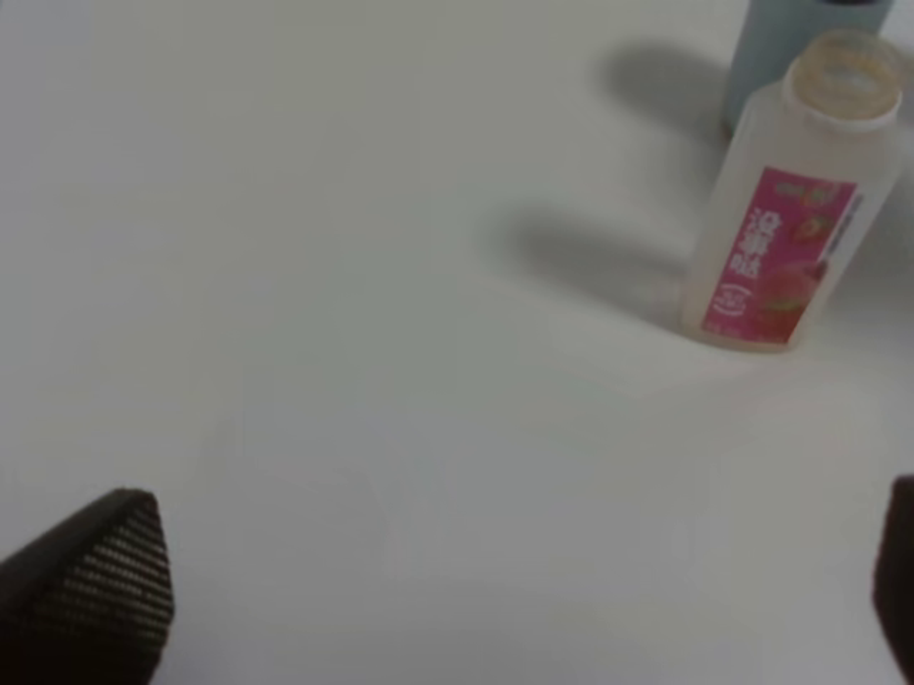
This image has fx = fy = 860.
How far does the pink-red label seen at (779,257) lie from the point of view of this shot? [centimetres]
34.8 centimetres or so.
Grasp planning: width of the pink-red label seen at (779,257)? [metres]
Looks like 0.038 metres.
